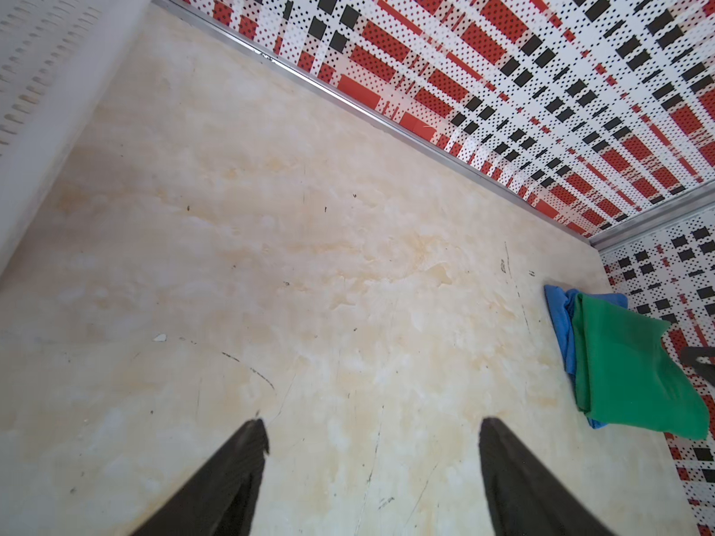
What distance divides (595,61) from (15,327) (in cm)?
66.0

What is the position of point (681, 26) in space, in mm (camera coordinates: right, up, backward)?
(414, 289, -362)

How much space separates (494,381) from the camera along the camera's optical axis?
36.1 centimetres

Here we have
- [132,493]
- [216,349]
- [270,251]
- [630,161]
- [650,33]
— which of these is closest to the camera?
[132,493]

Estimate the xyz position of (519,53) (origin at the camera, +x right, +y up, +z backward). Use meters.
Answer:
(0.228, 0.282, -0.411)

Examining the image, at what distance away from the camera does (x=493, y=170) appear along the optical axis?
0.589 meters

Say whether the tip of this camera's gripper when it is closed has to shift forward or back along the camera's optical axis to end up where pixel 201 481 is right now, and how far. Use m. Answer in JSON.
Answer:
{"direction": "back", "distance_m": 0.025}

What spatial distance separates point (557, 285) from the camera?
52.7 cm

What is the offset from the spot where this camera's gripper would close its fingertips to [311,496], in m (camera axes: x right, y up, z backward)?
(-0.037, -0.109, -0.132)

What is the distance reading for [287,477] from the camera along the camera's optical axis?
0.732ft

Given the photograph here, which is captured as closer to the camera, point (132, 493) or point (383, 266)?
point (132, 493)

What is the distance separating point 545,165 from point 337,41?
441mm

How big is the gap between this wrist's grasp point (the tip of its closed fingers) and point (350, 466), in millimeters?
183

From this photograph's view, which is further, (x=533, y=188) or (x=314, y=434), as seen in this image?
(x=533, y=188)

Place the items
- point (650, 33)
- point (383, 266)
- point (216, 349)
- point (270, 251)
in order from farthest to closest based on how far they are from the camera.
point (650, 33)
point (383, 266)
point (270, 251)
point (216, 349)

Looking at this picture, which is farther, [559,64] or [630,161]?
[630,161]

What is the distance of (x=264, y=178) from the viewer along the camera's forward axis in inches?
12.21

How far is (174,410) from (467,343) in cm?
30.0

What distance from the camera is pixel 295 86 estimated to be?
1.259 feet

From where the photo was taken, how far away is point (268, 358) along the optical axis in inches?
9.74

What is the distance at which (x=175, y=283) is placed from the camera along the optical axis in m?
0.236

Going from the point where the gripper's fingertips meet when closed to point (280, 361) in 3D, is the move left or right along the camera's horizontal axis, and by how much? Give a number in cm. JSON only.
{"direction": "left", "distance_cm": 6.6}

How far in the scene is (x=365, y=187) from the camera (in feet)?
1.241

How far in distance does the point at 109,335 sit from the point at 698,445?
0.886 m

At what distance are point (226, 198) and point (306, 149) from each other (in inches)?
4.61

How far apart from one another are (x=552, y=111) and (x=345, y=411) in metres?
0.535

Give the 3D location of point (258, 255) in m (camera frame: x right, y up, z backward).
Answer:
(-0.088, 0.010, -0.276)
